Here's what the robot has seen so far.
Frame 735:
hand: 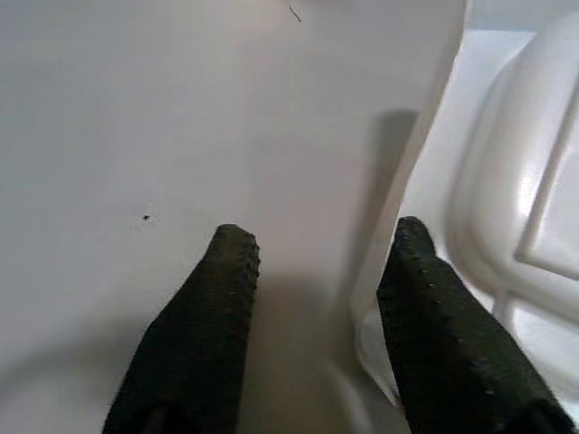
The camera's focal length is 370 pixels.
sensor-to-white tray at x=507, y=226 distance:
0.089 m
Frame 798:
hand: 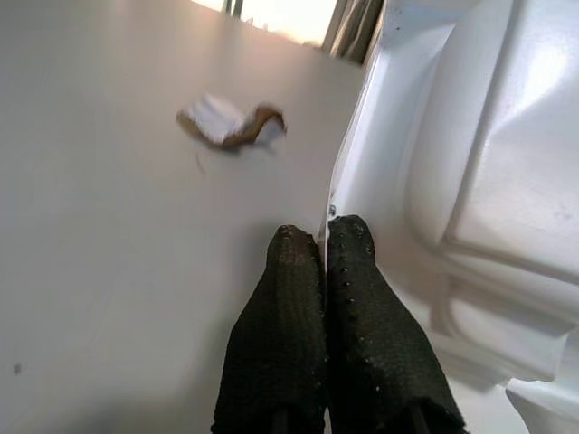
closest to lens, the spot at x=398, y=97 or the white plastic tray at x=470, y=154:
the white plastic tray at x=470, y=154
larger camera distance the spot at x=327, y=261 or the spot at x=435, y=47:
the spot at x=435, y=47
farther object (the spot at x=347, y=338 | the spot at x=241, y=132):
the spot at x=241, y=132
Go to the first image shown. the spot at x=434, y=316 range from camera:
0.065 m
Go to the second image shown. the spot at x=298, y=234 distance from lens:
0.084 m
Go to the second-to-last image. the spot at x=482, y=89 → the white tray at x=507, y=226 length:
0.053 m
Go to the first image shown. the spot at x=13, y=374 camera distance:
0.096 m
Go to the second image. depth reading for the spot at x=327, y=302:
0.072 m
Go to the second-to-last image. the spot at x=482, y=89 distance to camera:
0.118 m
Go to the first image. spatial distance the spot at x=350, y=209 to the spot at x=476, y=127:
0.046 m
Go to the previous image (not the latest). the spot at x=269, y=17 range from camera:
0.204 m
